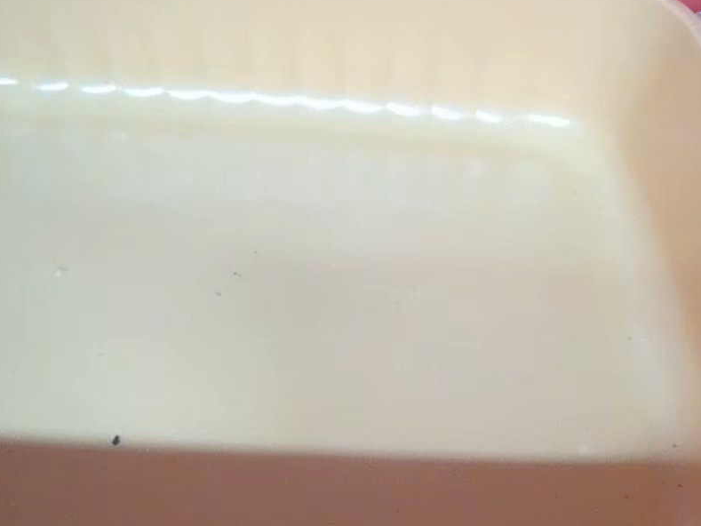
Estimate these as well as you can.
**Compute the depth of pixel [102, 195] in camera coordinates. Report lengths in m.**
0.264

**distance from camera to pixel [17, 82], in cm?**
30.0

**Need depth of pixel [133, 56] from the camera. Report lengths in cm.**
29.3

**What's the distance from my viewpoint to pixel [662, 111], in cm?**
25.0

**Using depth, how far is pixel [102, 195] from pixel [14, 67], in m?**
0.082

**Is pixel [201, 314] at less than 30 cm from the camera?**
yes

